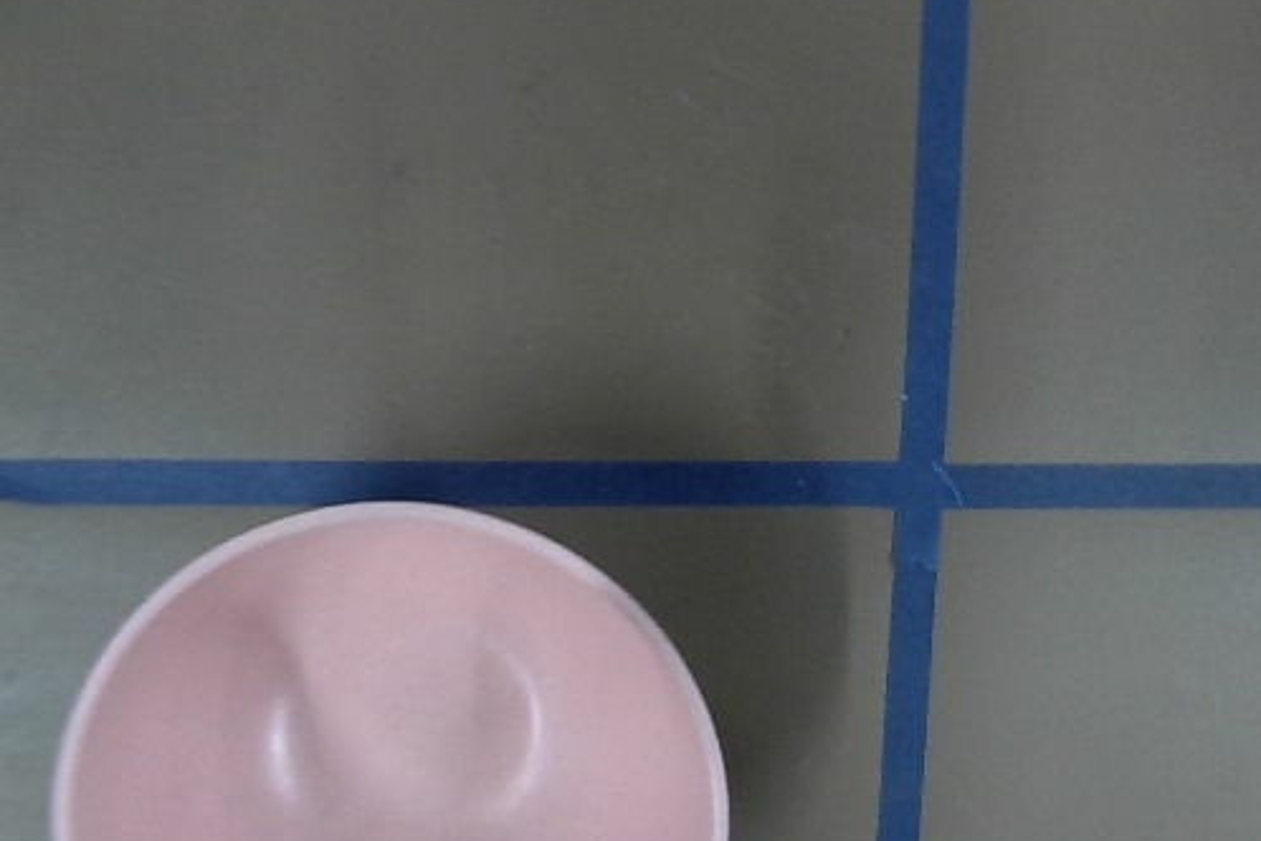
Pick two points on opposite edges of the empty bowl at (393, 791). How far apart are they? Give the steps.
Physical size ≈ 11.9 cm
Opposite edges: (51, 811), (727, 811)
Size in the image = 727 − 51 = 676 px
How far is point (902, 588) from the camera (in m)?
0.26
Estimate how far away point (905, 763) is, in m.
0.27
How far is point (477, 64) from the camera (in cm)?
23.7
